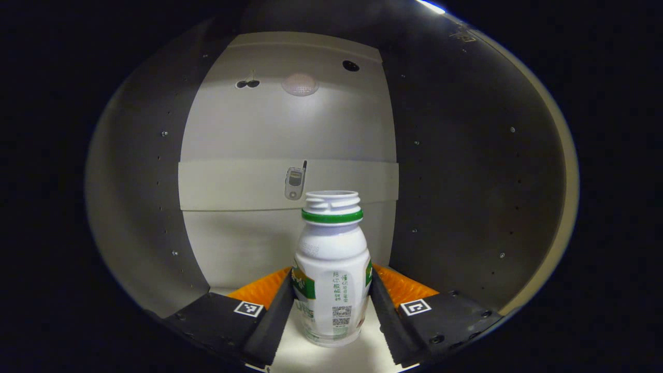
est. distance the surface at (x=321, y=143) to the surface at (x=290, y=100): 0.096 m
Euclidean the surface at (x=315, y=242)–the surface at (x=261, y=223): 0.142 m
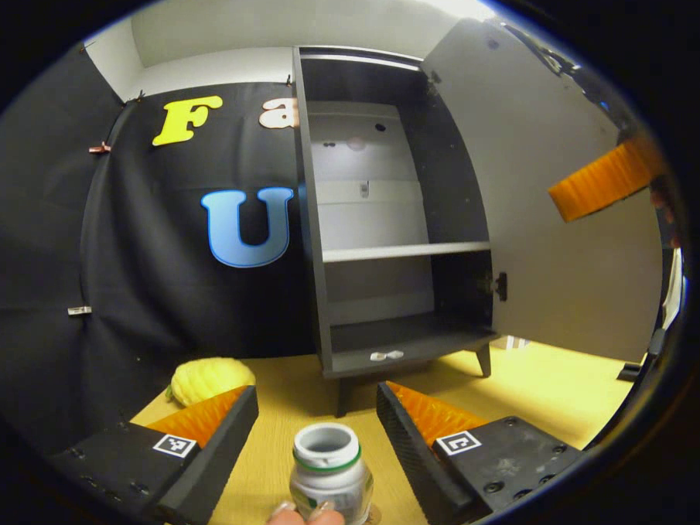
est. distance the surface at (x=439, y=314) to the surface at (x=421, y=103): 0.706 m
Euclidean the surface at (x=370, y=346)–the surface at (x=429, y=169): 0.567 m
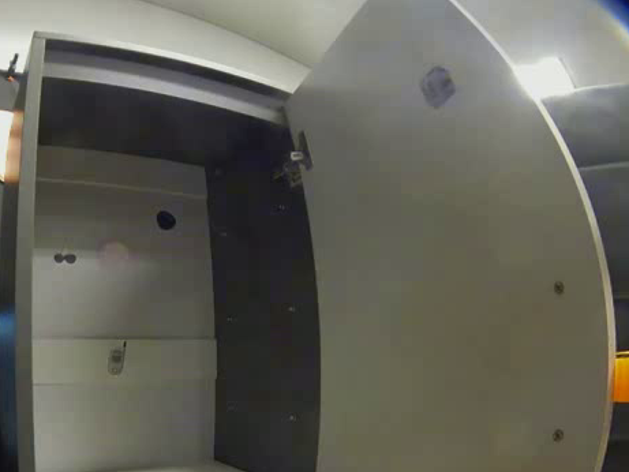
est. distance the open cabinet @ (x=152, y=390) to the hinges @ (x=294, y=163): 0.464 m
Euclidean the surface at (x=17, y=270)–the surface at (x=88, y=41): 0.359 m
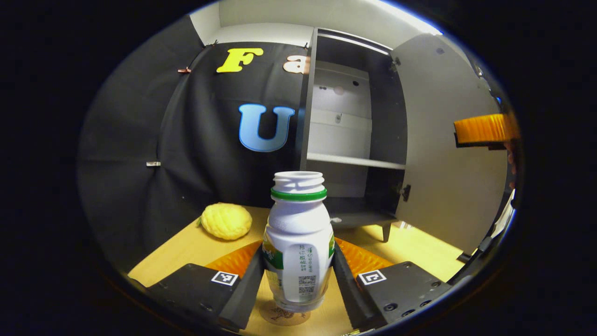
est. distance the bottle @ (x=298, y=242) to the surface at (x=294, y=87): 0.941 m
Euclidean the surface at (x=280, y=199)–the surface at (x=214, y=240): 0.487 m
